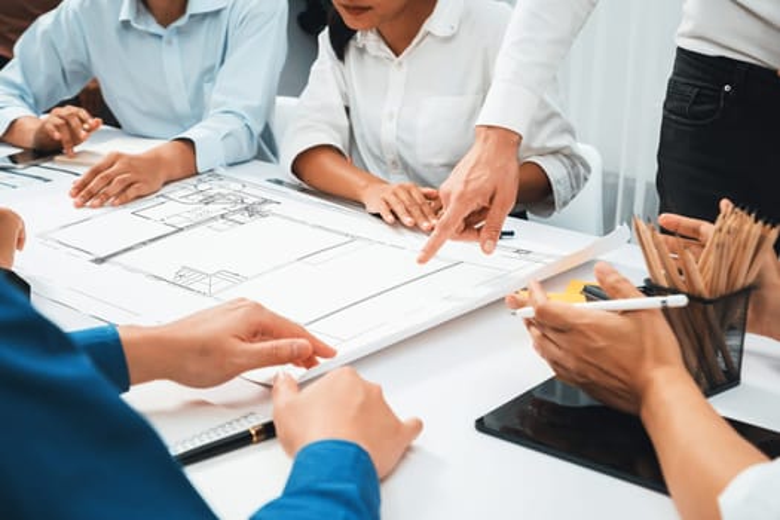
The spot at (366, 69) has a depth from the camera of 88.8 in.
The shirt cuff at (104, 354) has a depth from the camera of 53.4 in.
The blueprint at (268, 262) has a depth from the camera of 66.4 in.
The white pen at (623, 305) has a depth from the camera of 49.5 in.
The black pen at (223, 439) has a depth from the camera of 50.3 in.
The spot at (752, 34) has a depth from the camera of 70.7 in.
